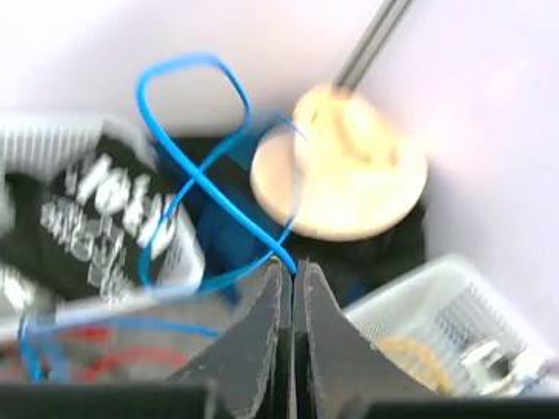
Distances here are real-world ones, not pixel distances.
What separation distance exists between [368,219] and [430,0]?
1.146 ft

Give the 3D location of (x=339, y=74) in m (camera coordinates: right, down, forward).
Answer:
(0.103, -0.230, 1.023)

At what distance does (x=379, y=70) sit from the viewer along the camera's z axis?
0.992 metres

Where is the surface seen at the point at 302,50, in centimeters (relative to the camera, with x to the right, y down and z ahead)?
(3.6, -24.4, 91.9)

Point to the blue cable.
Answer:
[193,83]

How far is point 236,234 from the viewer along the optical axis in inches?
31.16

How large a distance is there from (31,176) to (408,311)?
0.546 meters

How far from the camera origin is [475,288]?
2.910 feet

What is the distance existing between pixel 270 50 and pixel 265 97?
0.342 ft

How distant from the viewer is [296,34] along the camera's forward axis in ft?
2.907

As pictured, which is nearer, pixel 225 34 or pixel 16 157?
pixel 16 157

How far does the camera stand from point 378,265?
2.825 ft

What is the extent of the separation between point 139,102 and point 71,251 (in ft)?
0.873

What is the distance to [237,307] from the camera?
31.70 inches

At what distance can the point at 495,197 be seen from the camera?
86.9 cm

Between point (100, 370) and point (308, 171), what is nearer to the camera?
point (100, 370)

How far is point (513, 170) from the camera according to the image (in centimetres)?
84.1

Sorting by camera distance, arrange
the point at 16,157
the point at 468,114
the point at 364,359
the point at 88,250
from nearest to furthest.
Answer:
the point at 364,359 → the point at 88,250 → the point at 16,157 → the point at 468,114
